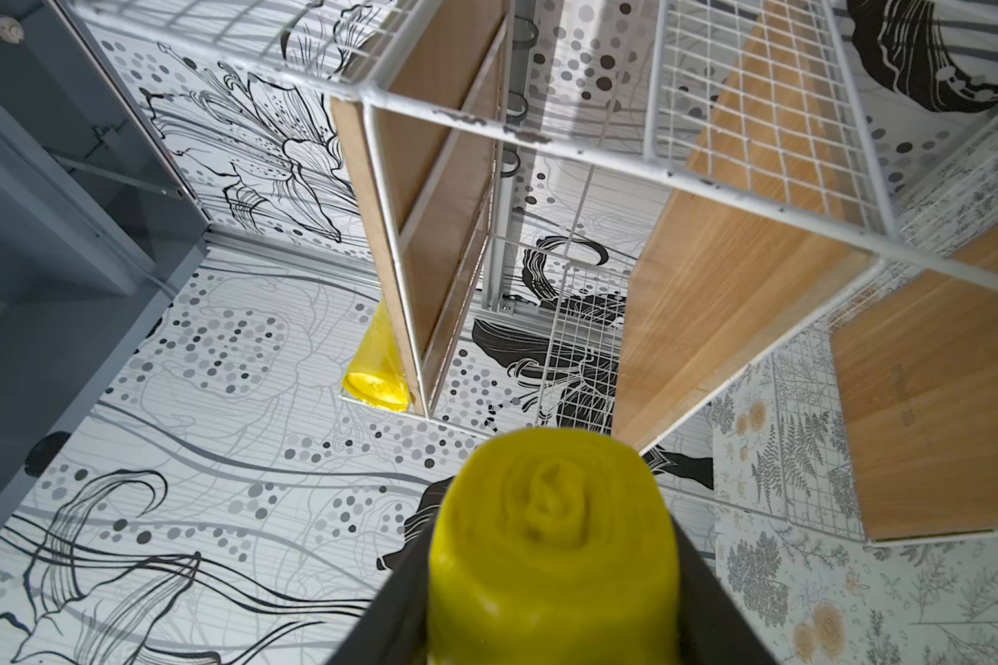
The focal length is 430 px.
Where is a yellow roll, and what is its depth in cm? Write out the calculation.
Position in the image: (554, 540)
Endpoints: (430, 551), (676, 551)
Size in pixels = 676 - 430 = 246 px
True size ≈ 4.0 cm
Distance = focal length * true size / size in pixels = 430 * 4.0 / 246 = 7.0 cm
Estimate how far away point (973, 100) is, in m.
0.383
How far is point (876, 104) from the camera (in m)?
0.409
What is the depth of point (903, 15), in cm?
35.2
